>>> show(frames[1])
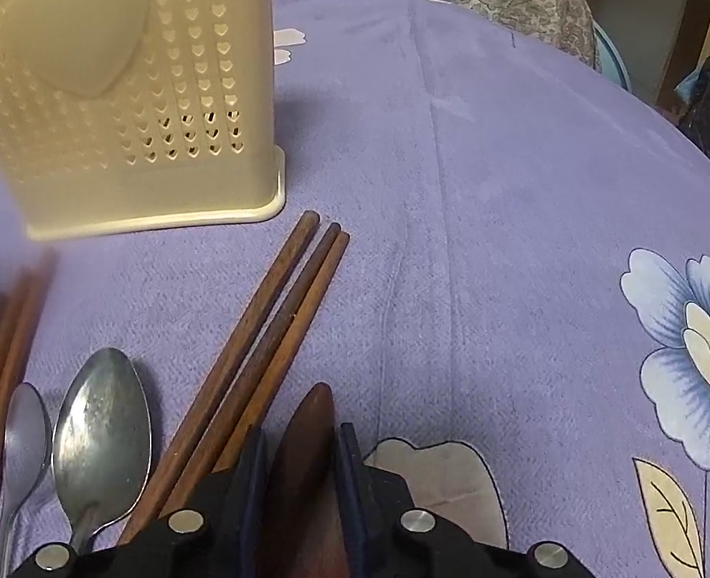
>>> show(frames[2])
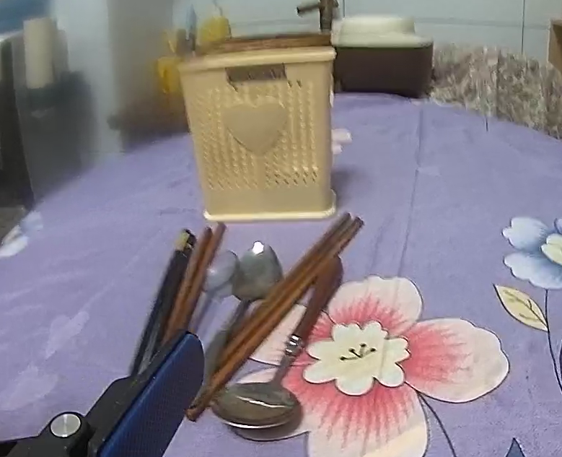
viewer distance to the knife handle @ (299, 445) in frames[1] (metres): 0.12
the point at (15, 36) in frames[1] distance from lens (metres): 0.10
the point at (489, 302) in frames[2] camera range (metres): 0.28
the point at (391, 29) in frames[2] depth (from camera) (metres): 0.85
